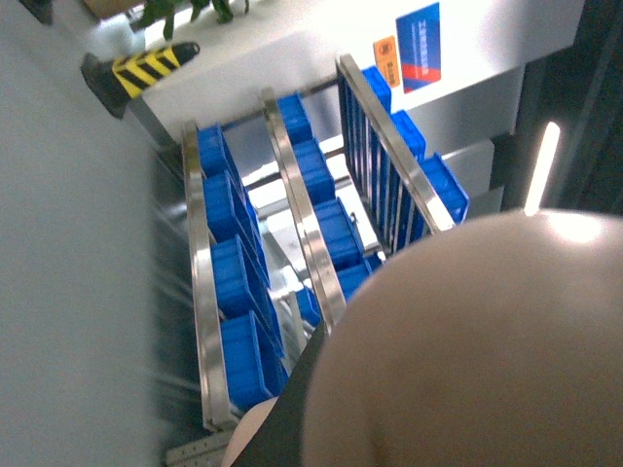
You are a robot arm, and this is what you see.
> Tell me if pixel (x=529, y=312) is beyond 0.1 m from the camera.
No.
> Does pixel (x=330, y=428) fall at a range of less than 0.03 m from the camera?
No.
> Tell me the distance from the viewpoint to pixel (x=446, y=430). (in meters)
About 0.056 m.
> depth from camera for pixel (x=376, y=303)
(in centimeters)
About 7.4 cm.
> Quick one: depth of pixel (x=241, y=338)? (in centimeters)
About 160.4 cm.
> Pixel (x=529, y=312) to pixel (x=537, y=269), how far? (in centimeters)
About 0.8 cm.
